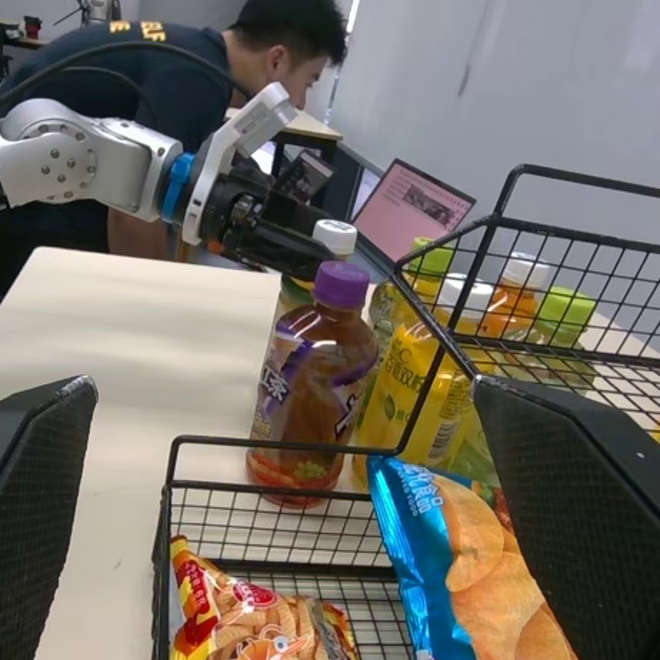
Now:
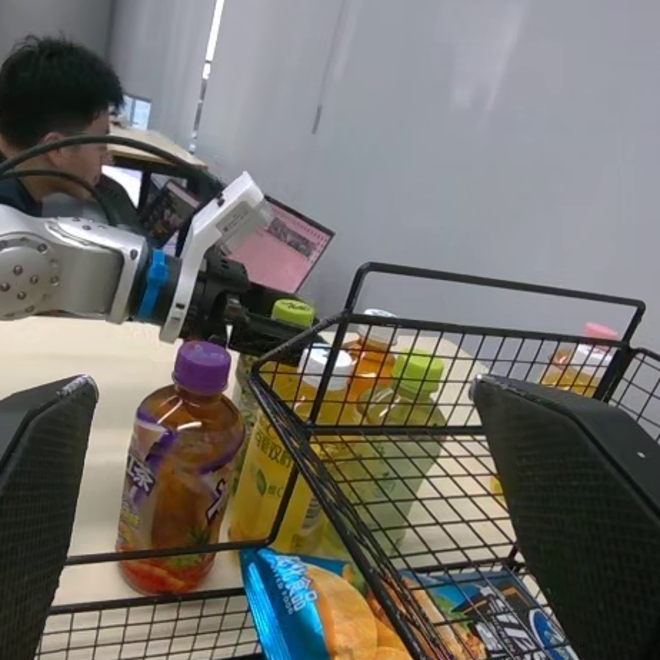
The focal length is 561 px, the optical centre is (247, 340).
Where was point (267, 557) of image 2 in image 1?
[395, 465]
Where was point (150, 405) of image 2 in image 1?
[289, 319]
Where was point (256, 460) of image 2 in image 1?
[386, 386]
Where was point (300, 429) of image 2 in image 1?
[439, 333]
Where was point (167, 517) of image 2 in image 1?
[298, 427]
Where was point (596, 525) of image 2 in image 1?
on the gripper
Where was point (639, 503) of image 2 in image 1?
on the gripper
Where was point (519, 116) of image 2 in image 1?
out of view
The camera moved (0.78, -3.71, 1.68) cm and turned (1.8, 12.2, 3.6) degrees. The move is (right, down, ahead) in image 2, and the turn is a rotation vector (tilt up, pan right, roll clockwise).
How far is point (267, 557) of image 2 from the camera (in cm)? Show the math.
In image 1: (395, 465)
Lens distortion: small
Without the rotation = (395, 465) rotated by (-1.8, -12.2, -3.6) degrees = (281, 474)
Parallax in y = 474 - 557 = -83 px
Pixels from centre = 474 - 340 = 134 px
Depth = (focal length · move down - pixels from centre · move ahead) / parallax = (561 · (-3.71) - 134 · 1.68) / (-83) = (-2081.31 - 225.12) / (-83) = -2306.43 / (-83) = 27.8 cm
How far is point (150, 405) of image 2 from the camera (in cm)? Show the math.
In image 1: (289, 319)
Lens distortion: small
Without the rotation = (289, 319) rotated by (-1.8, -12.2, -3.6) degrees = (168, 338)
Parallax in y = 338 - 405 = -67 px
Pixels from centre = 338 - 340 = -2 px
Depth = (focal length · move down - pixels from centre · move ahead) / parallax = (561 · (-3.71) - (-2) · 1.68) / (-67) = (-2081.31 - (-3.36)) / (-67) = -2077.95 / (-67) = 31.0 cm
